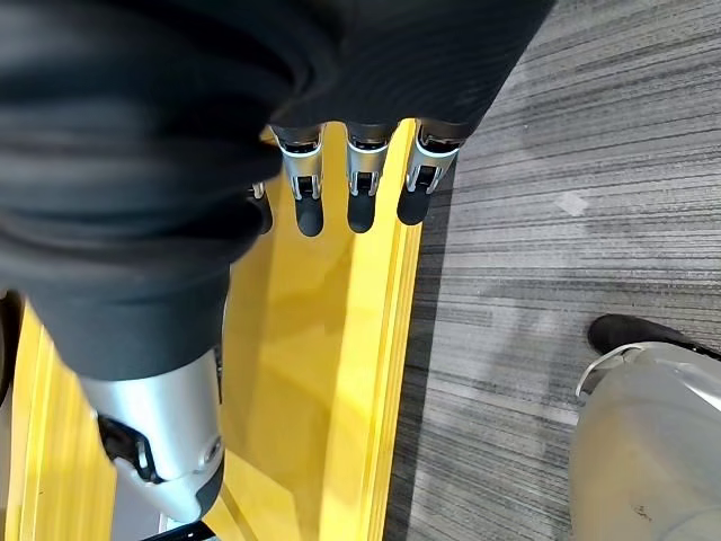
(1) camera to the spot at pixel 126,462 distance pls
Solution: 7.1 cm.
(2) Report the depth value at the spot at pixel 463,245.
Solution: 62.1 cm.
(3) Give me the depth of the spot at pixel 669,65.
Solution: 46.3 cm.
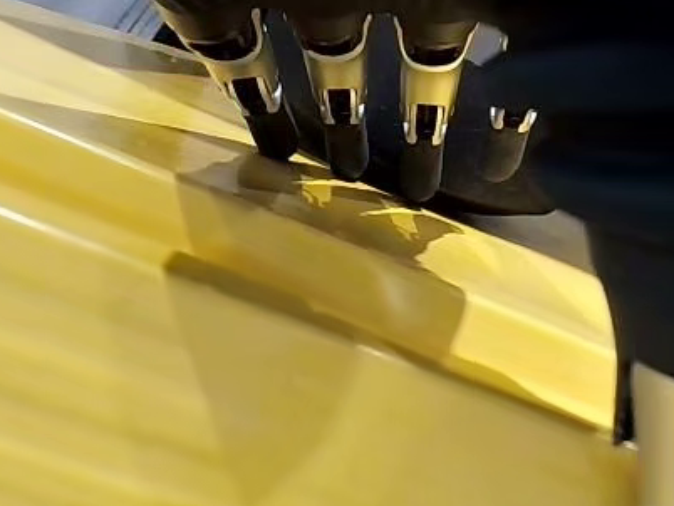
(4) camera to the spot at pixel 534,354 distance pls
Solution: 8.9 cm.
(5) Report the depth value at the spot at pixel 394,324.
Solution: 9.0 cm.
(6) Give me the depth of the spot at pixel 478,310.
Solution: 9.1 cm.
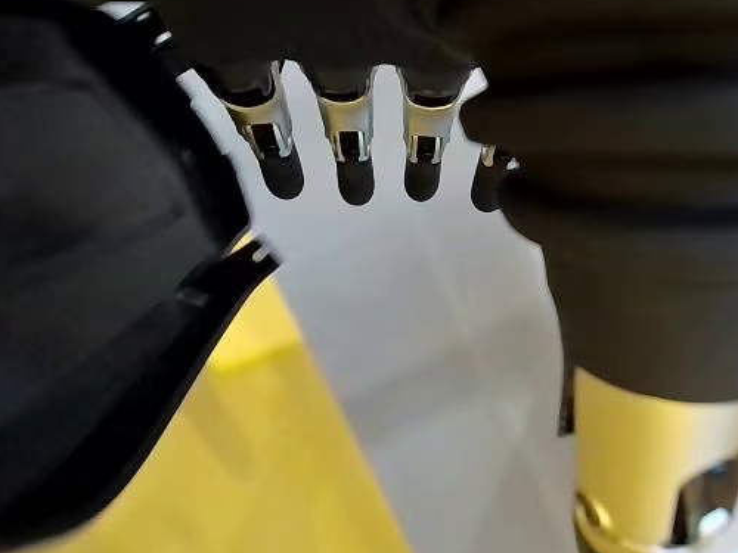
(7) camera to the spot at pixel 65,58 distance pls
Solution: 15.8 cm.
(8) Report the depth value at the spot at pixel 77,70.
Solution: 16.1 cm.
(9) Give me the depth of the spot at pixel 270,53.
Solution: 9.7 cm.
